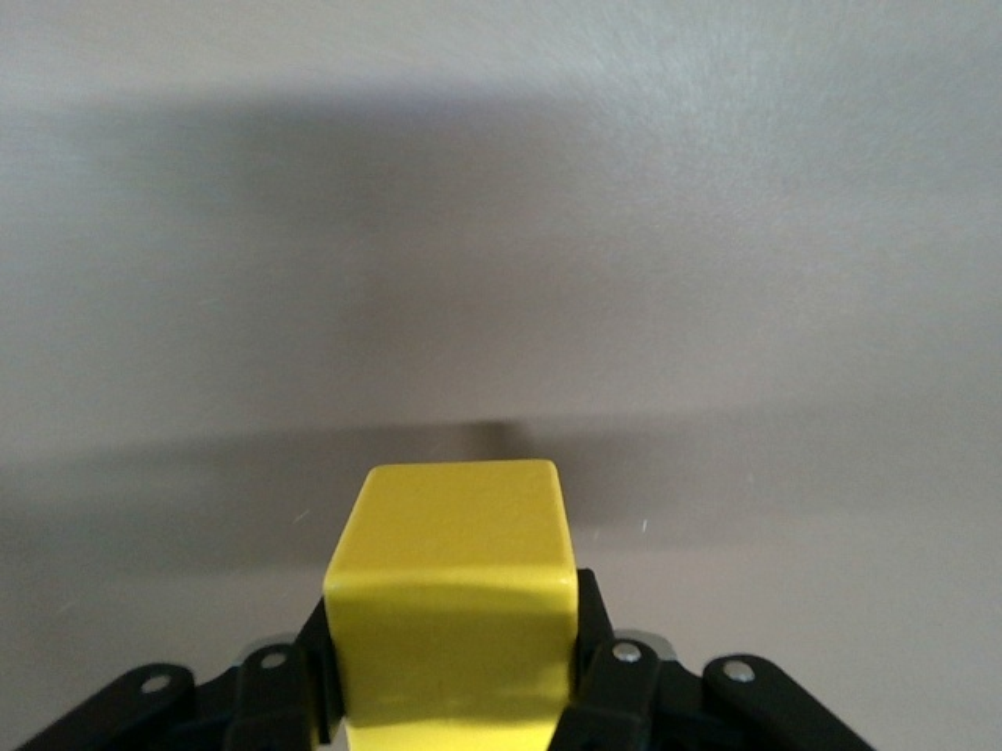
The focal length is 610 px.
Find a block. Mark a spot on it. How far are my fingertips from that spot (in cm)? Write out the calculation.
Where the fingertips would meet: pixel (465, 598), depth ≈ 16.4 cm
Block: pixel (450, 582), depth ≈ 11.3 cm
Forward = object depth - fingertip depth = 11.3 - 16.4 = -5.1 cm
Right of the fingertips ≈ 0.1 cm
Down from the fingertips ≈ -2.1 cm
Total distance = √(forward² + right² + down²) = √((-5.1)² + 0.1² + (-2.1)²) = 5.5 cm
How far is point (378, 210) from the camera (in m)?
0.16
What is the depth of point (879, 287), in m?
0.17
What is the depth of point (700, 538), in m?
0.20
